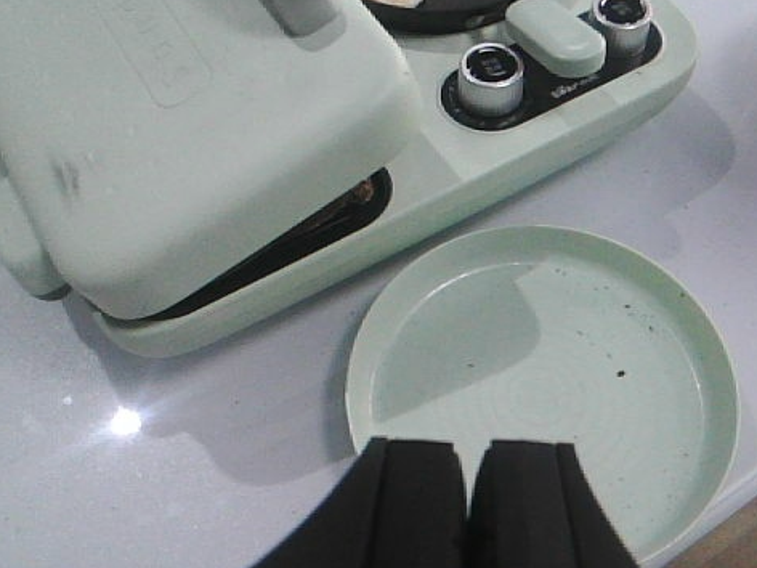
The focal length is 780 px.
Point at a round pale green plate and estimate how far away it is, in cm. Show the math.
Pixel: (547, 334)
Opposite edges: (376, 301), (735, 444)
Apparent size = √((735 - 376)² + (444 - 301)²) = 386 px
Real size ≈ 18.4 cm
Distance = focal length × real size / apparent size = 780 × 18.4 / 386 = 37.2 cm
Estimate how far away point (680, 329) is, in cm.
40.2
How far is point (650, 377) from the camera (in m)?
0.392
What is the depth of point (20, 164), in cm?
32.8
